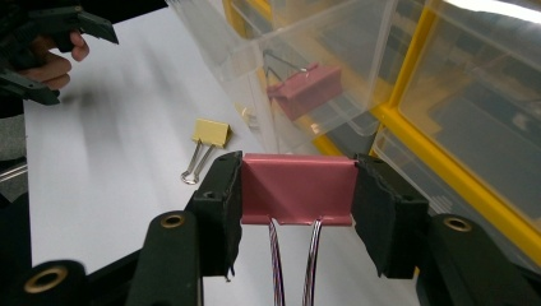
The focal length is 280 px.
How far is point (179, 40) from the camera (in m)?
0.454
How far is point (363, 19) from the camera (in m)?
0.115
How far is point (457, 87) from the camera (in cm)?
13.2
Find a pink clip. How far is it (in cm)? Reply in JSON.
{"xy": [313, 86], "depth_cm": 13.2}
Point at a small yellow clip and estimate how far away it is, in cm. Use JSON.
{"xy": [213, 133], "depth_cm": 31.3}
